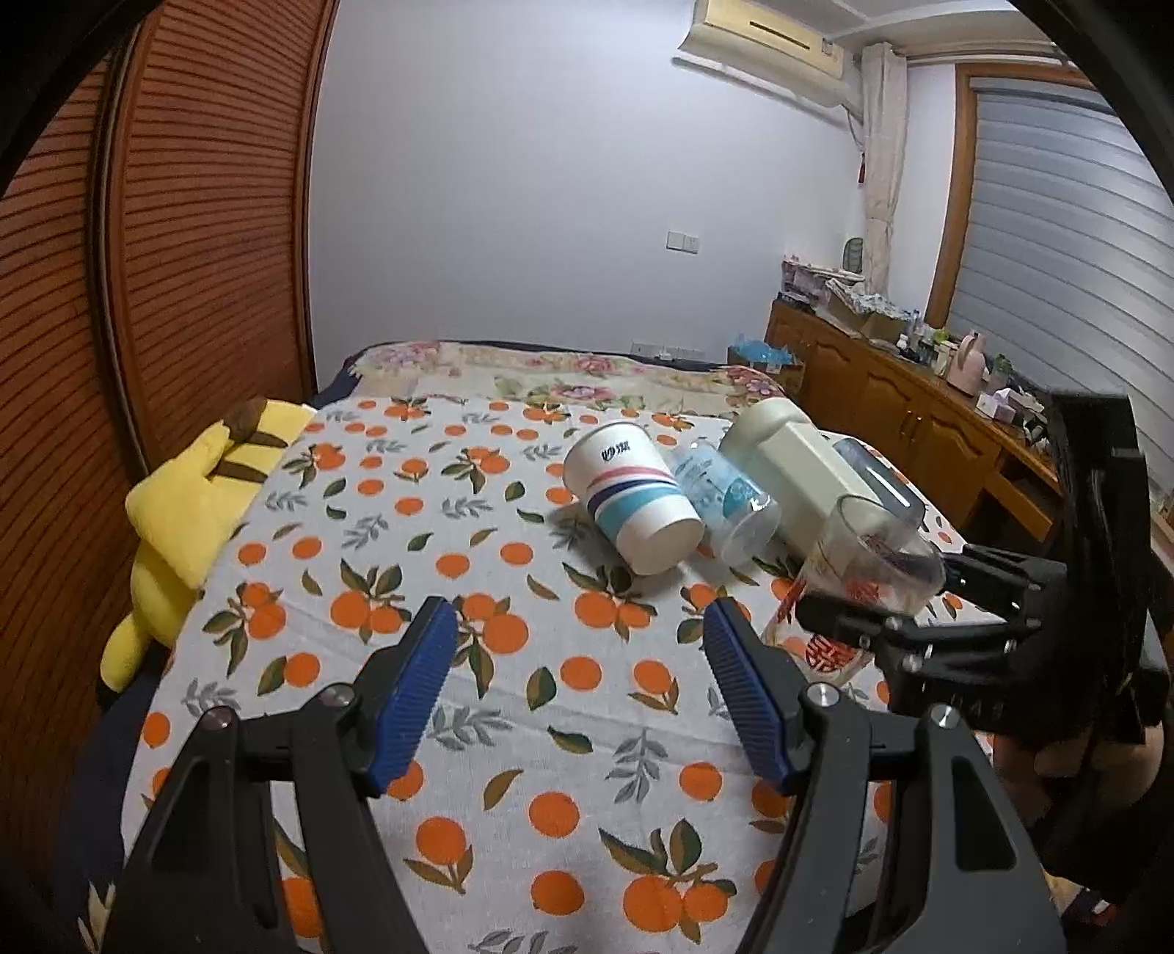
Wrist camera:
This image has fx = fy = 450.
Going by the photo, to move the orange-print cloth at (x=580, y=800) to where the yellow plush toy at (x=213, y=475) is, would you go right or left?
left
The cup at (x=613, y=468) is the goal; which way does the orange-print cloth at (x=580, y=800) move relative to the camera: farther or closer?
farther
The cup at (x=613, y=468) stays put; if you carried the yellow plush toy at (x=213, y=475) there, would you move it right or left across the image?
right
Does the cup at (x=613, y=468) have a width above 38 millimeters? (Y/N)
Y
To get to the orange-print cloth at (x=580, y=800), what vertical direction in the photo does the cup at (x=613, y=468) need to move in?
down
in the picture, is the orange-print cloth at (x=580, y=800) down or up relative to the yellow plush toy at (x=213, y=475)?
down
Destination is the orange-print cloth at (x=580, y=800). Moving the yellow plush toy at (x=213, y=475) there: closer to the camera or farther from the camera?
closer
